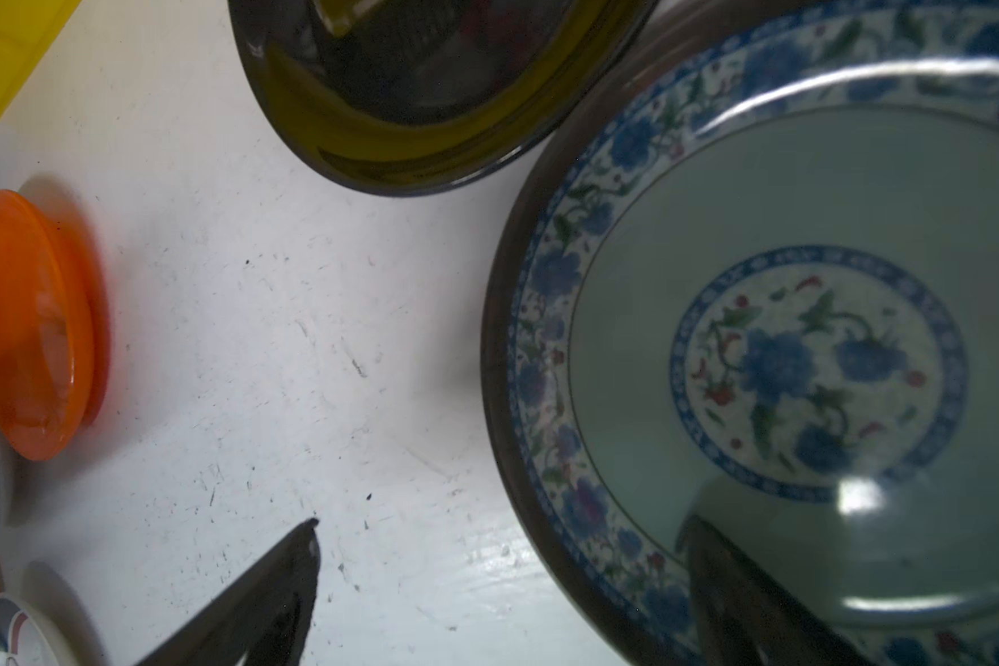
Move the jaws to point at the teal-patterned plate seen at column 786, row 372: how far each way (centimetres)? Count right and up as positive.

+6.3, +4.1

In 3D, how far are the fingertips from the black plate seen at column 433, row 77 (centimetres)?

12.5

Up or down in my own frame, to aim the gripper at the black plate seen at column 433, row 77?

up

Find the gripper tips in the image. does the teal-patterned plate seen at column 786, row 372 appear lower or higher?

higher

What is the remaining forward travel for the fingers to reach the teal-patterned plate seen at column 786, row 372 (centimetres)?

1.0

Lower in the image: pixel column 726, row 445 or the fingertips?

the fingertips

